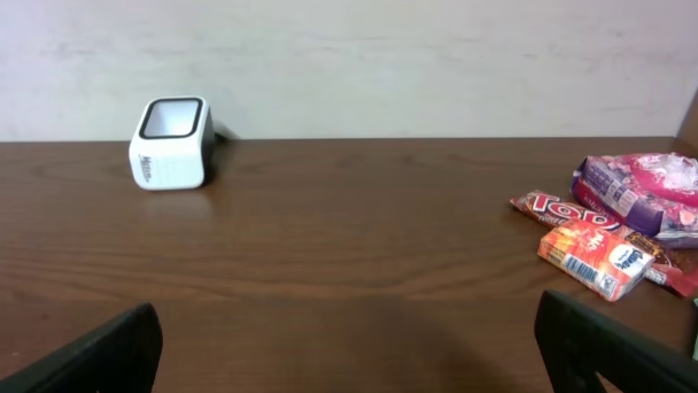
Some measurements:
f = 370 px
> What's the distance from my viewpoint to the scanner at [172, 144] in cm?
about 43.7cm
> How far from the camera would you say the orange packet at [592, 257] is in cm?
about 33.1cm
> Figure out whether the spot at [208, 131] or the spot at [402, 361] is nearer the camera.
the spot at [402, 361]
